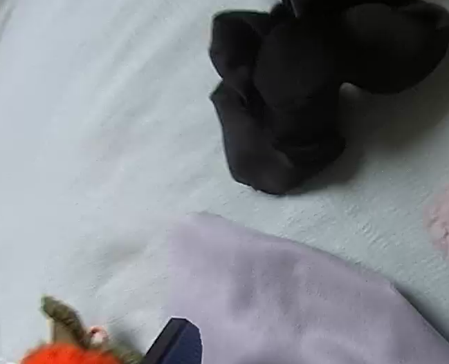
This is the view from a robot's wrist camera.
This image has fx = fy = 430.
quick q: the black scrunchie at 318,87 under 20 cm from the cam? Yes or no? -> yes
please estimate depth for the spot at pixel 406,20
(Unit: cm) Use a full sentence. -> The distance from the camera to the spot at pixel 406,20 is 9.5 cm.
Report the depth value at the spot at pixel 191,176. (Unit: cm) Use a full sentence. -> The depth of the spot at pixel 191,176 is 16.8 cm.
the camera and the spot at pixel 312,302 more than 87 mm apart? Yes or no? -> yes
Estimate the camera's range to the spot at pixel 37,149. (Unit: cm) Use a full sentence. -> The estimated depth of the spot at pixel 37,149 from the camera is 27.6 cm.
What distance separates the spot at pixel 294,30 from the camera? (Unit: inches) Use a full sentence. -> Relative to the camera, the spot at pixel 294,30 sits at a depth of 4.3 in.
